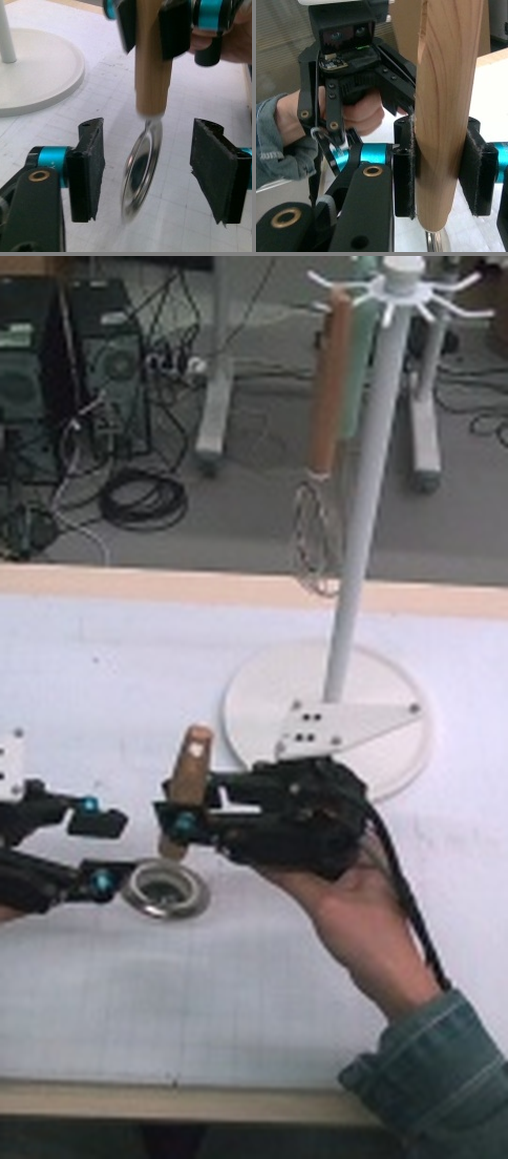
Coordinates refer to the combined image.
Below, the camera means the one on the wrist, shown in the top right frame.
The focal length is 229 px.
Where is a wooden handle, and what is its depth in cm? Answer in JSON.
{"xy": [445, 100], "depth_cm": 7.9}
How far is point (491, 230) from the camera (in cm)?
21.7
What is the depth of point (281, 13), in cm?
210.4
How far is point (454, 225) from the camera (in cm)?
23.1
